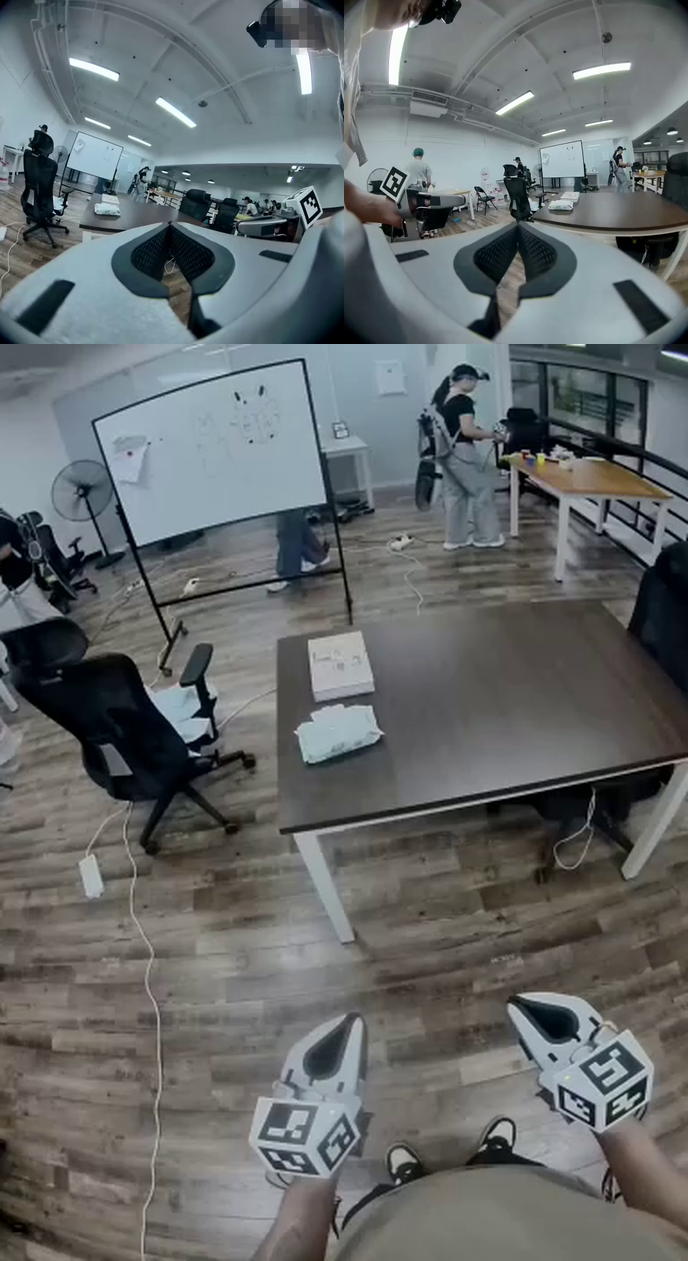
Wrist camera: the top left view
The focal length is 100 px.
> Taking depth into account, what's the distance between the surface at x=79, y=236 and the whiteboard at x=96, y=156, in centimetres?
roughly 175.9 cm
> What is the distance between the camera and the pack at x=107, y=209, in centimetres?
Maybe 64.1 cm.
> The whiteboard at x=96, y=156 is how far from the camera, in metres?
Depth: 2.061 m.
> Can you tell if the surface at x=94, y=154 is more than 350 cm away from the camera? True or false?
False
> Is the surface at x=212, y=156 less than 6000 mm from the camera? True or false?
True
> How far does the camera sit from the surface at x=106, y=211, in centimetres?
62.8 cm or so.
